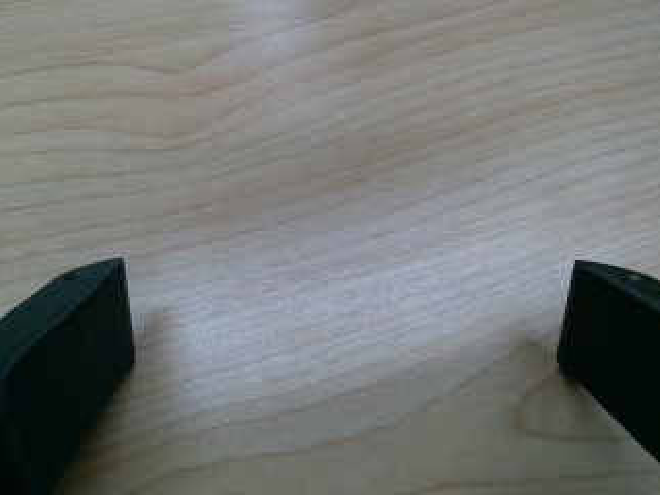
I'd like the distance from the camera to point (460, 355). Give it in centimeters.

about 10 centimeters

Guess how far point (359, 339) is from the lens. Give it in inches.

about 4 inches

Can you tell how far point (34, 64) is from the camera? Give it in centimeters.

about 13 centimeters

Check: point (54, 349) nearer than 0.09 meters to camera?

yes

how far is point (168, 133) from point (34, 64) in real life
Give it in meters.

about 0.05 meters

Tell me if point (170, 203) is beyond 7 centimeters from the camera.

yes

